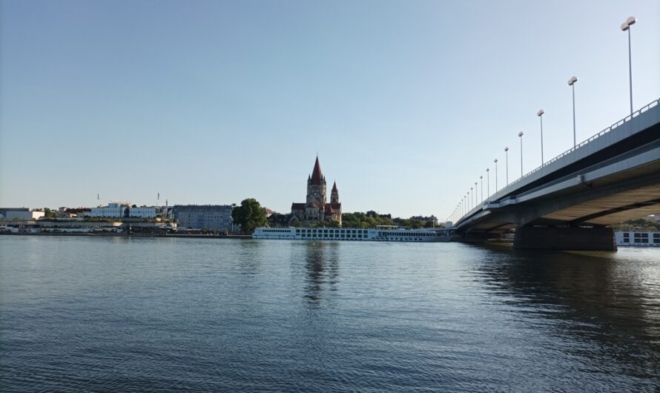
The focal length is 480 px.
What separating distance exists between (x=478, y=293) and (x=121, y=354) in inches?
860

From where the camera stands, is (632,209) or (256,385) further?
(632,209)

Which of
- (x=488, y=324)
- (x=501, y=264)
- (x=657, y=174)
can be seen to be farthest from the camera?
(x=501, y=264)

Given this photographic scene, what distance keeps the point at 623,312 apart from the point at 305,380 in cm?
1832

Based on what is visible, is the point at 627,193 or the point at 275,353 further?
the point at 627,193

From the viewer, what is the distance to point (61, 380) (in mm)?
12609

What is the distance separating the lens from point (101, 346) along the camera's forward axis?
15977mm

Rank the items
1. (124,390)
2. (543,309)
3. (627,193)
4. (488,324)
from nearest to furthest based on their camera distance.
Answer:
(124,390), (488,324), (543,309), (627,193)

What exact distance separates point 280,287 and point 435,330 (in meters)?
14.8

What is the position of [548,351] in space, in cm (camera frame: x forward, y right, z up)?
(1572, 717, -510)

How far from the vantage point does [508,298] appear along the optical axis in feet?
92.5

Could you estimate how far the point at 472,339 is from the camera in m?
17.2

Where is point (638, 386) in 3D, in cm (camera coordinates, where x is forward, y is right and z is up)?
(1230, 792, -489)

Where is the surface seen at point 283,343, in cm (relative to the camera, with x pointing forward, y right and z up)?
(1644, -159, -506)

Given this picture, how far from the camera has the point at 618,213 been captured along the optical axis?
216 ft

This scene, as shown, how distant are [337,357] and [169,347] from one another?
5.68 meters

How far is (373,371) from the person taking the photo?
1337cm

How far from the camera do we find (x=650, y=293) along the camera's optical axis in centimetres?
3083

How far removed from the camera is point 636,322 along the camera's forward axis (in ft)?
68.3

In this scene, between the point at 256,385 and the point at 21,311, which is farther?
the point at 21,311

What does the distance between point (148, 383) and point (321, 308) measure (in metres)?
11.7

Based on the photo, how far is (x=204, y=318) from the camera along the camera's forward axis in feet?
68.5

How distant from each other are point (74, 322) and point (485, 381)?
1644 cm
